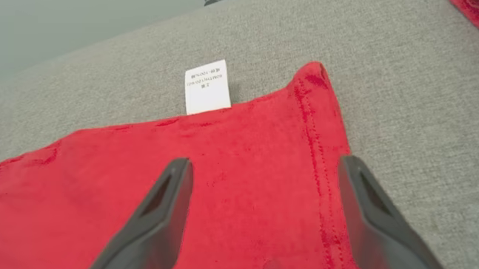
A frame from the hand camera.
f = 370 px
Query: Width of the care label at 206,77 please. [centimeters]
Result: Approximately 2.5 cm.
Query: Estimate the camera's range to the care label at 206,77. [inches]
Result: Approximately 8.5 in.
